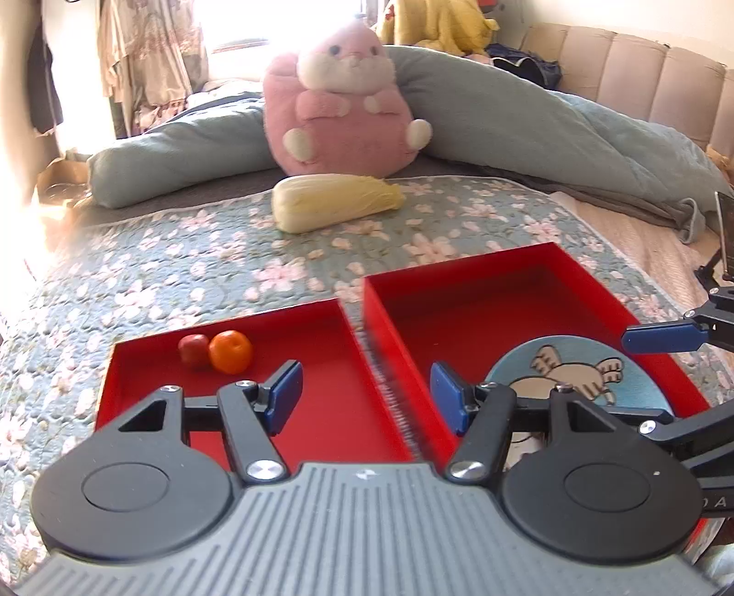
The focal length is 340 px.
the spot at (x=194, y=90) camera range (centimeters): 169.2
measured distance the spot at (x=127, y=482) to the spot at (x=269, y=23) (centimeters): 254.5
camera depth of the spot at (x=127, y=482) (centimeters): 4.4
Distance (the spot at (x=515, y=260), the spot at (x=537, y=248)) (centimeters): 3.4
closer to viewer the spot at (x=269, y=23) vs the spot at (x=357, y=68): spot at (x=357, y=68)
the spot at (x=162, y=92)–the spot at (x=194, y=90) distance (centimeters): 21.6
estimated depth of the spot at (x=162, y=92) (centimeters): 156.1
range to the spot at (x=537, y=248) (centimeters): 34.4
